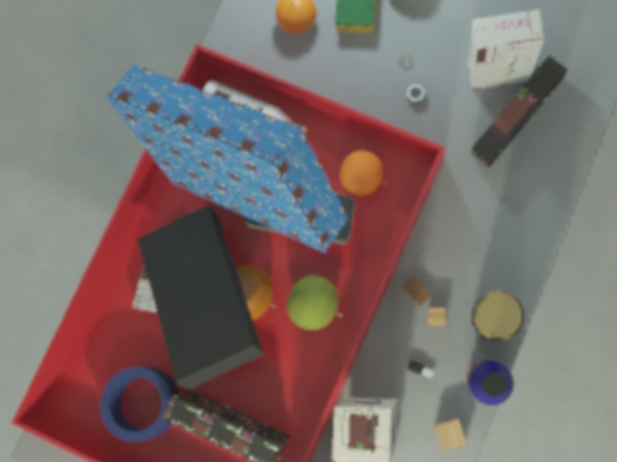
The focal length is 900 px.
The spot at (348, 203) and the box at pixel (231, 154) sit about 0.28 meters from each other.
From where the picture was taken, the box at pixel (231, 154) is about 1.07 meters away.
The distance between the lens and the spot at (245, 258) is 1.36 meters.
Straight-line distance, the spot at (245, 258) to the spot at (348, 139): 0.24 meters.
